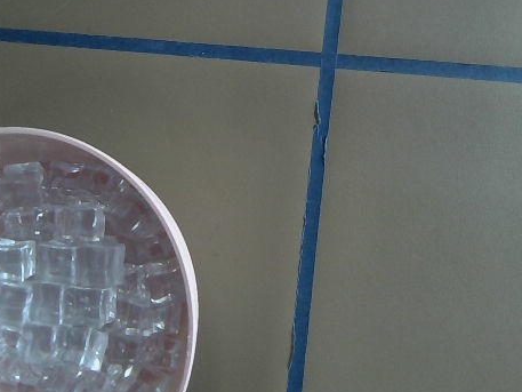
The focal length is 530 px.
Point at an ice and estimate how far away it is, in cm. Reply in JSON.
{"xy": [8, 260], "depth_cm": 31.6}
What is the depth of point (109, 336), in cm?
31.2
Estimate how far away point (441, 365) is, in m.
0.343
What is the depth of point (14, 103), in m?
0.387
